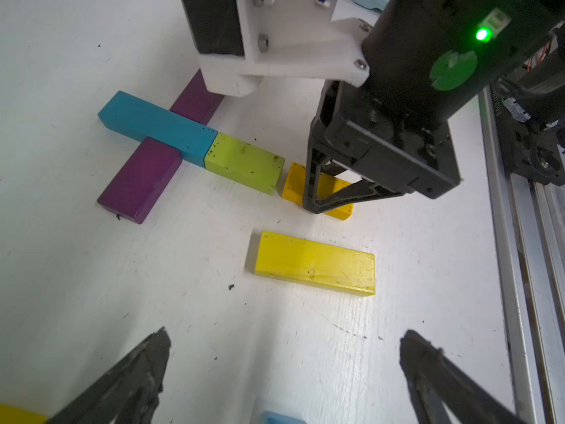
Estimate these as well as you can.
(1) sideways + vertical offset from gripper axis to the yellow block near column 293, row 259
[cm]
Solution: 0.7 centimetres right and 2.2 centimetres down
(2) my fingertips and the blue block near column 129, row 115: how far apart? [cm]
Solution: ~20.1 centimetres
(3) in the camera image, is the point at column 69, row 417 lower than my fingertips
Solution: Yes
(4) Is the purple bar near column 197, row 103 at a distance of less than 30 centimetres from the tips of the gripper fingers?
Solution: Yes
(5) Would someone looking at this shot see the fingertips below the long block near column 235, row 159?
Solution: Yes
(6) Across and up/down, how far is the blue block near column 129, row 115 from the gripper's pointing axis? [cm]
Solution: 12.6 centimetres left and 6.4 centimetres up
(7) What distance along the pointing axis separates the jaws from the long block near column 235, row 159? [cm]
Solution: ~12.9 centimetres
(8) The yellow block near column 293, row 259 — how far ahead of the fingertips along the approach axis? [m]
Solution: ~0.077 metres
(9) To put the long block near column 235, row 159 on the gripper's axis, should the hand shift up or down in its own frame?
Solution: Up
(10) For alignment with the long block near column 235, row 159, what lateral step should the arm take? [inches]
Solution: 1.6 inches left
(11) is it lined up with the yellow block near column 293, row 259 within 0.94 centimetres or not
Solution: No
